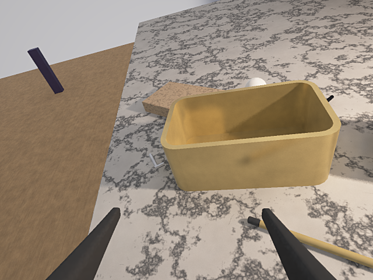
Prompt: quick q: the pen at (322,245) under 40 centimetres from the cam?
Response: Yes.

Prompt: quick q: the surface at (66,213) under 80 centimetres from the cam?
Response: No.

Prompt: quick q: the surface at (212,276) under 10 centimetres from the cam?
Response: No.

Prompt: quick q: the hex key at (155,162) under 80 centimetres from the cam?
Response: Yes.

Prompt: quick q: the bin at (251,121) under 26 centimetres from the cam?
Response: No.

